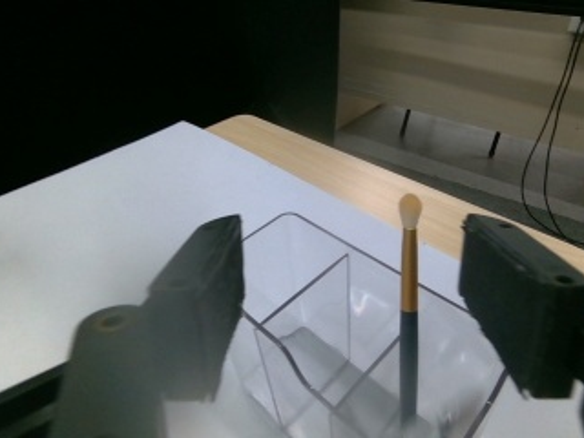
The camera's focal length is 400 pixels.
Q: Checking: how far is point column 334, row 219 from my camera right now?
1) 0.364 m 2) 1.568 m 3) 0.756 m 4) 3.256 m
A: 1) 0.364 m
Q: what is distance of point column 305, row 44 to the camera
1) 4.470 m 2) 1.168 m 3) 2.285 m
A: 2) 1.168 m
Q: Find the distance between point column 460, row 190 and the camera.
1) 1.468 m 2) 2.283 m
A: 1) 1.468 m
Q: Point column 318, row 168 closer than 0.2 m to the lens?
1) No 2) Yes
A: 1) No
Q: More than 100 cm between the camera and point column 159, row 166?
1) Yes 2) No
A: 2) No
